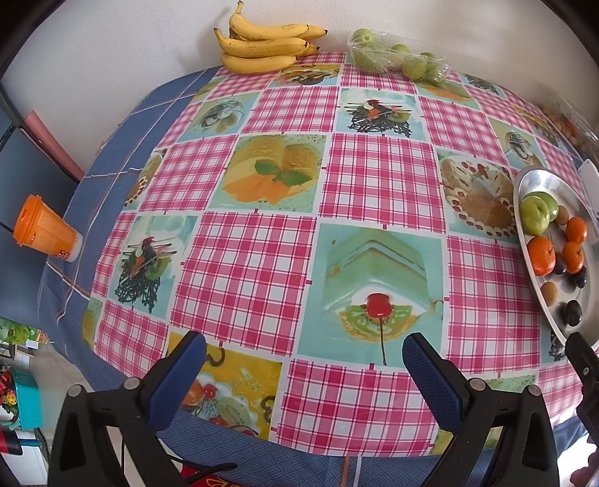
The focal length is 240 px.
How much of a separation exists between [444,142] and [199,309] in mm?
332

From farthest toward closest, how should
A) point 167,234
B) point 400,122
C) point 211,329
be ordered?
point 400,122 → point 167,234 → point 211,329

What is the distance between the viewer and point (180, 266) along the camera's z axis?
0.709 ft

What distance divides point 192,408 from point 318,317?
14.0 centimetres

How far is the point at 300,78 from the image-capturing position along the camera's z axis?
341 millimetres

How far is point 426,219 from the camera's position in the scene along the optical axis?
0.653 ft

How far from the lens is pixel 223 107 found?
1.102 feet

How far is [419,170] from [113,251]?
391 millimetres

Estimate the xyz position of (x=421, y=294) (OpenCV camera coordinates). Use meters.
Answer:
(0.099, 0.039, 0.171)

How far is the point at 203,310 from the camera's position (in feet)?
0.634

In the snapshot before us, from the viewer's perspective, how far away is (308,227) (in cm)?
21.3

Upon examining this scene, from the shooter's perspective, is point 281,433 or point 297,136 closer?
point 281,433

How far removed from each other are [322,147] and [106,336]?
340 mm

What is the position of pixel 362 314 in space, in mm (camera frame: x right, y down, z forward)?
(49, 54, 172)

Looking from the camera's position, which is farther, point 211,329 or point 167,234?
point 167,234

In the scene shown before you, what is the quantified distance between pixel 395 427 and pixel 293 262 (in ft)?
0.528

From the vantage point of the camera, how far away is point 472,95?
0.946 ft

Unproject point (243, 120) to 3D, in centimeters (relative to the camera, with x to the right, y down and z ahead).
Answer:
(-8.2, -18.1, 30.7)

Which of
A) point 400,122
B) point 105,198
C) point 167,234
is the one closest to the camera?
point 167,234

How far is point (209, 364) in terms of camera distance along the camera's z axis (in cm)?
17.1

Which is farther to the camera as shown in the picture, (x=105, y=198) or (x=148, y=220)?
(x=105, y=198)

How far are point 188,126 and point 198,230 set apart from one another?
227 millimetres

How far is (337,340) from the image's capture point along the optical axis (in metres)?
0.166
